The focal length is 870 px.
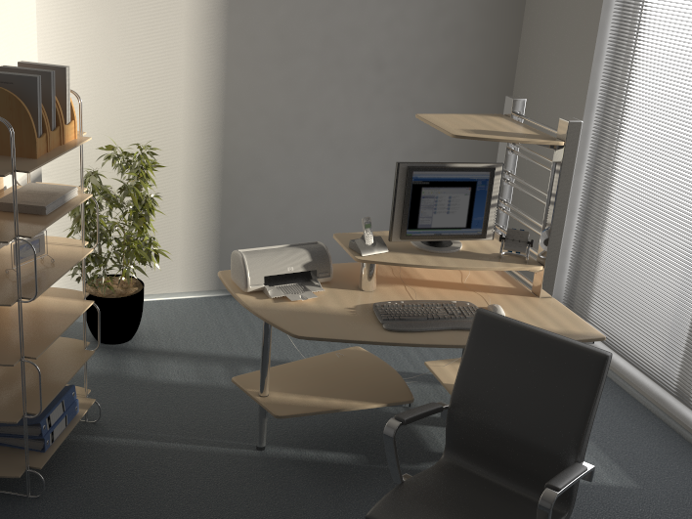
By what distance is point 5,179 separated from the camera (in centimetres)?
376

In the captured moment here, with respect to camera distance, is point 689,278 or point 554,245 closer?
point 554,245

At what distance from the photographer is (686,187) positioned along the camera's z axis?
439 centimetres

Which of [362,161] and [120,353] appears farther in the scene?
[362,161]

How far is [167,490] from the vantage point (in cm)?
367

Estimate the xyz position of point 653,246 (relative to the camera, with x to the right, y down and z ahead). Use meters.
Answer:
(1.64, -0.07, 4.66)

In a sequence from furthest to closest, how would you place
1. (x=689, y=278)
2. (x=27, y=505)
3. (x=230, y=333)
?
(x=230, y=333), (x=689, y=278), (x=27, y=505)

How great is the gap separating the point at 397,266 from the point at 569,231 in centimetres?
154

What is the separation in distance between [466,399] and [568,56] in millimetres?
2824

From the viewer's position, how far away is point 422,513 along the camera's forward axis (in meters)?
2.80

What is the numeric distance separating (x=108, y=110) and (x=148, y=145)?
18.6 inches

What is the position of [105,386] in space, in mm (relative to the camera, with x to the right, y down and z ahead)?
(-1216, 640, 4395)

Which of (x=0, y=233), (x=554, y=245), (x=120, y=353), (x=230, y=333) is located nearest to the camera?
(x=0, y=233)

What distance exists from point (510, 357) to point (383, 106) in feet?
9.19

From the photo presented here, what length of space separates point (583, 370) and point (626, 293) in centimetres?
217

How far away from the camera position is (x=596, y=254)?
513cm

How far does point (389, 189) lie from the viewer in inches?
224

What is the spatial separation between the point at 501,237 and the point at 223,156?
1969mm

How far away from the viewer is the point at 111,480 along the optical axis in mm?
3701

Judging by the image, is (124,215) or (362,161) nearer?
(124,215)

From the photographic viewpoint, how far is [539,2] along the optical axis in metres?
5.38

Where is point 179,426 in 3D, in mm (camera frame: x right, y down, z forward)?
(-786, 786, 4119)

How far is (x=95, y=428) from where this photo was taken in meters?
4.05
